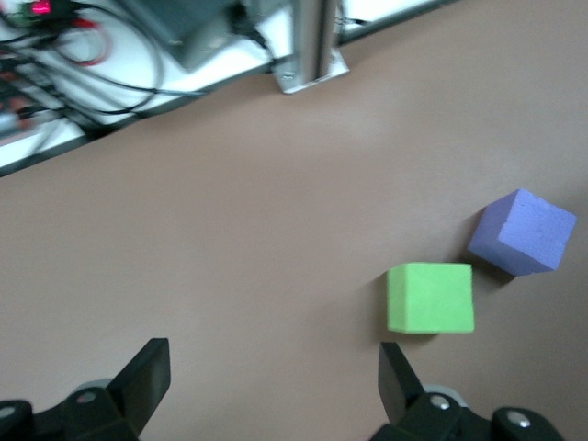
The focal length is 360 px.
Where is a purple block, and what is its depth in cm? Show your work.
Location: (522, 232)
Endpoints: (482, 214), (562, 254)
Apparent span = √((562 - 482)² + (254 - 214)²) = 89 px
Physical span ≈ 8.3 cm
Depth = focal length × physical span / apparent span = 360 × 8.3 / 89 = 33.6 cm
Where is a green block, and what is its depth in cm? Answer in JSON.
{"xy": [431, 297], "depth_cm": 31.5}
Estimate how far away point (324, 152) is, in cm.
41.2
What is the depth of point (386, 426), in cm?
8.7
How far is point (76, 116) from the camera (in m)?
0.414
